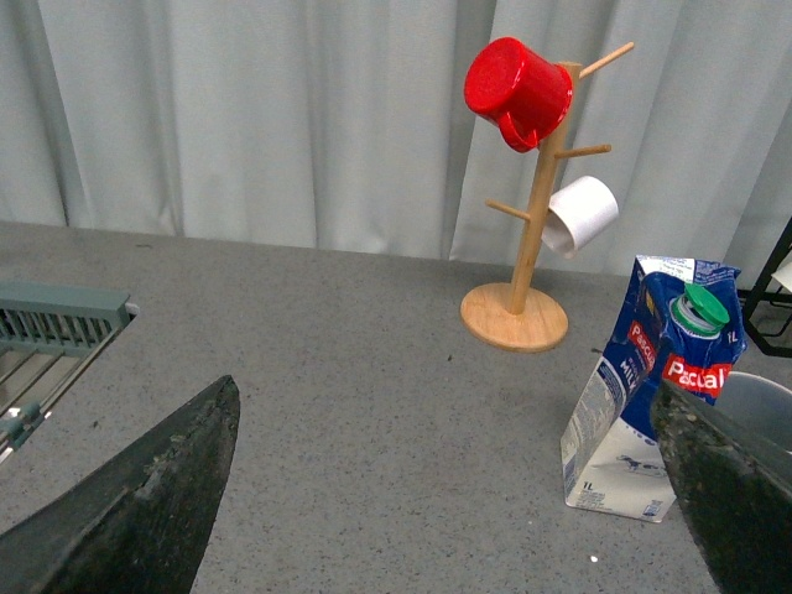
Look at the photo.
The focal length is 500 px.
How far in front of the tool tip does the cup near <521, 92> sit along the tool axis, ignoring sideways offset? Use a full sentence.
The remaining forward travel before the fingers are even with the cup near <521, 92> is 14.0 in.
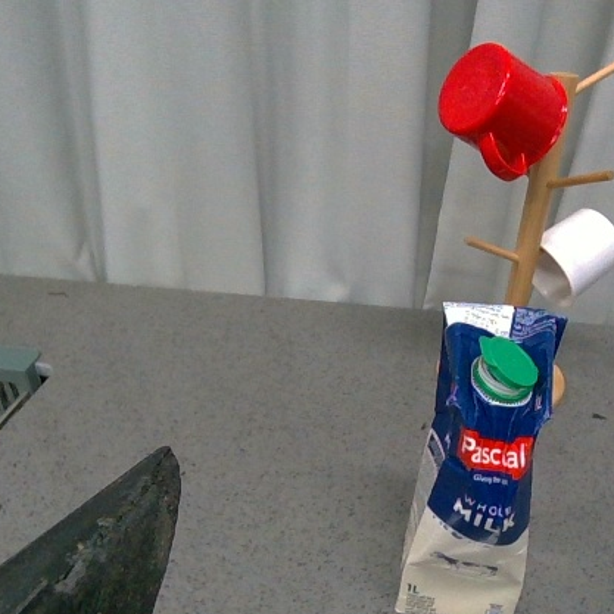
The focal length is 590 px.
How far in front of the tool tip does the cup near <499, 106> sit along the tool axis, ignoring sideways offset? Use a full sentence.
The remaining forward travel before the fingers are even with the cup near <499, 106> is 13.8 in.
